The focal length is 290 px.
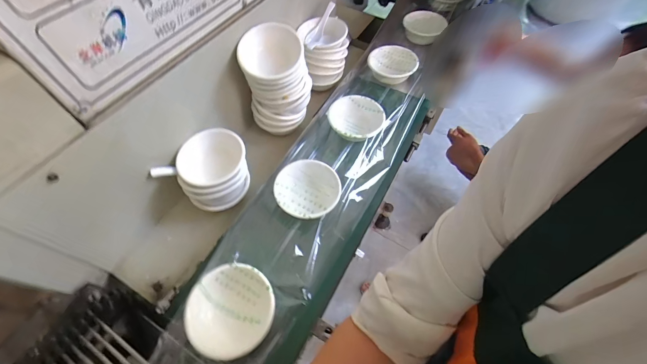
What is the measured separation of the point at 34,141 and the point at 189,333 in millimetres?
280

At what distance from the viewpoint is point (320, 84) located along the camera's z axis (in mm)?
669

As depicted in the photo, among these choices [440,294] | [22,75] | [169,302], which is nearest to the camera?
[440,294]

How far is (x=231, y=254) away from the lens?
45.7 cm

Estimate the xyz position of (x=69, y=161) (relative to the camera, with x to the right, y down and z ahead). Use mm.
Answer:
(-403, -32, 454)

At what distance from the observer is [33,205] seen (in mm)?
336

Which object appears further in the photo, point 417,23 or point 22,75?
point 417,23

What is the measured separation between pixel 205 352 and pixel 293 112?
1.393ft

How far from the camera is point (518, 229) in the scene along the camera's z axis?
0.591 ft

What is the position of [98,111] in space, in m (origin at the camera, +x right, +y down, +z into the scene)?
(-0.282, -0.088, 0.359)

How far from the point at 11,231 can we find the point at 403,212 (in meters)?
1.354

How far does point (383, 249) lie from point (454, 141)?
23.05 inches

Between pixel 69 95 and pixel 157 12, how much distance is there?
0.498ft

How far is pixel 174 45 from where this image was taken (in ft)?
1.366

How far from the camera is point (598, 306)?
149 mm

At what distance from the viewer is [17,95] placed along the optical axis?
0.931 ft

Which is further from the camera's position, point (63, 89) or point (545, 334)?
point (63, 89)

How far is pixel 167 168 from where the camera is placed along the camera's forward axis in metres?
0.472

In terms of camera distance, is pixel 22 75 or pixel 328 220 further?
pixel 328 220

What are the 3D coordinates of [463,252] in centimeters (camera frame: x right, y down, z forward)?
(10.6, 5.4, 21.6)

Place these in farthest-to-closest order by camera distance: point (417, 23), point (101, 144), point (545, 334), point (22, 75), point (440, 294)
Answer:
point (417, 23)
point (101, 144)
point (22, 75)
point (440, 294)
point (545, 334)

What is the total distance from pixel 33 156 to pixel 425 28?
2.655 ft

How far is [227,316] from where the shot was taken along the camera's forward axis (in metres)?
0.370
